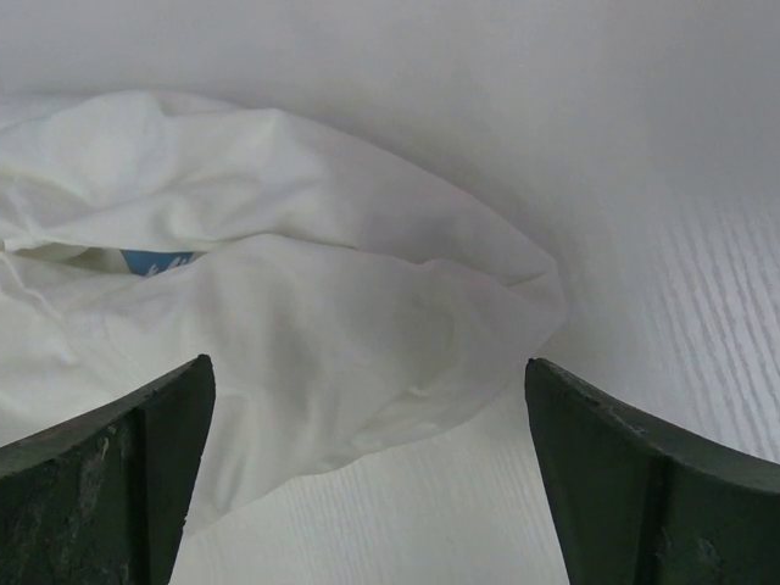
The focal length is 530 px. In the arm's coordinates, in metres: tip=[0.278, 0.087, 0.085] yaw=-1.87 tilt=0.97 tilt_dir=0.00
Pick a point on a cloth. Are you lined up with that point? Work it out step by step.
Cloth: at (362, 297)
Where the gripper would land if it went straight down: (413, 359)
Error right in the image ≈ -0.016 m
Error up in the image ≈ 0.021 m
Image right, in the arm's axes = (cos(yaw), sin(yaw)) = (cos(-1.87), sin(-1.87)) = (-0.295, -0.956)
Image up, in the arm's axes = (-sin(yaw), cos(yaw)) = (0.956, -0.295)
Move = error right * image right + error up * image up = -0.016 * (-0.295, -0.956) + 0.021 * (0.956, -0.295) = (0.025, 0.009) m
New position = tip + move = (0.278, 0.087) + (0.025, 0.009) = (0.303, 0.096) m
Length of the move = sqrt(0.025^2 + 0.009^2) = 0.027 m
Lined up (within 0.02 m)? 0.027 >= 0.02, so no
